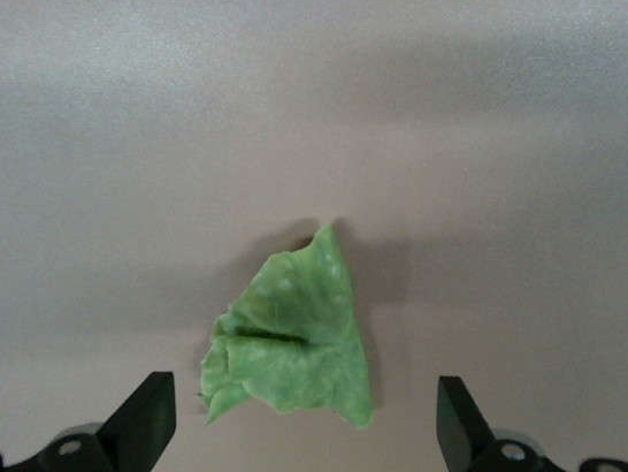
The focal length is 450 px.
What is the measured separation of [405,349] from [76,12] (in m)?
0.224

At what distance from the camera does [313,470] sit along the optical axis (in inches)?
10.82

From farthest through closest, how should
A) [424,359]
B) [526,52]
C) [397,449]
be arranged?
[397,449] → [424,359] → [526,52]

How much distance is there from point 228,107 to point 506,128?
0.127m

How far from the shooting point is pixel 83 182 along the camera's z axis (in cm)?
21.8

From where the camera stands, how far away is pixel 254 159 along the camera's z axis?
8.26 inches

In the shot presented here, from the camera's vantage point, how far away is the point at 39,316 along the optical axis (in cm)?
24.6

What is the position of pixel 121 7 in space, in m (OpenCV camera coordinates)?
(-0.082, -0.097, 0.190)

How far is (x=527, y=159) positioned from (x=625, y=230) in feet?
0.210

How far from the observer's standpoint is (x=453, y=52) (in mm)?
188

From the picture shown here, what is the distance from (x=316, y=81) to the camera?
0.196 m

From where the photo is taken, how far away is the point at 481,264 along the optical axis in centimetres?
22.2

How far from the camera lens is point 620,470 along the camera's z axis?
0.303 ft

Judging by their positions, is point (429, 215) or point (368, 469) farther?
point (368, 469)

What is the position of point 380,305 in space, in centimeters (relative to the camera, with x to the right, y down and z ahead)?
(3.5, 3.7, 23.4)

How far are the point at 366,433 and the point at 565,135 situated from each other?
0.195 m

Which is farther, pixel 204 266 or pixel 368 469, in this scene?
pixel 368 469

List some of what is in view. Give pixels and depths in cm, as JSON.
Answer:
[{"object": "lettuce", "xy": [290, 344], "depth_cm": 22.8}]
